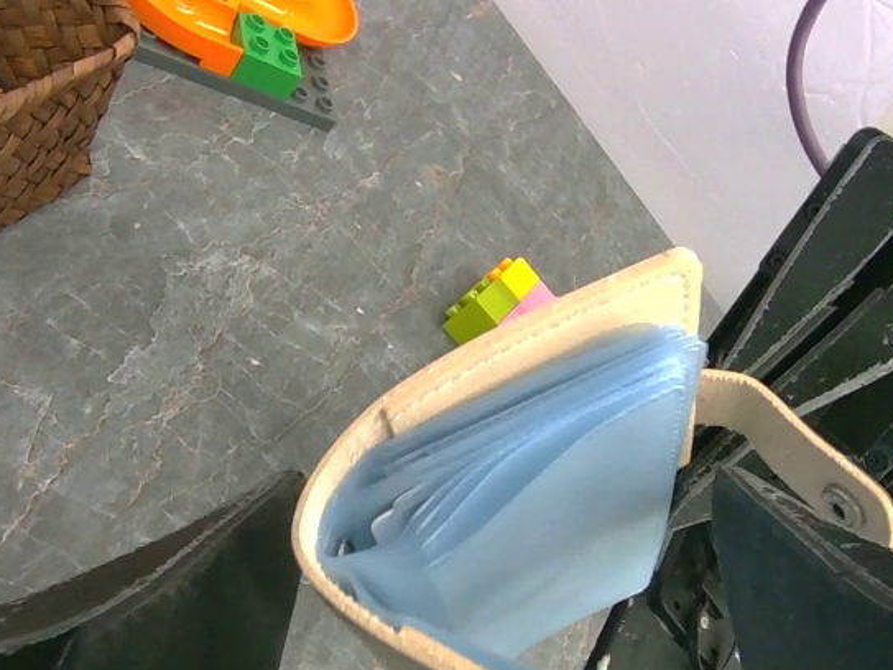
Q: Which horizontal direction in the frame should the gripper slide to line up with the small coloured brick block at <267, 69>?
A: left
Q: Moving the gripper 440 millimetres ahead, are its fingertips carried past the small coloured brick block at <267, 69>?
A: Yes.
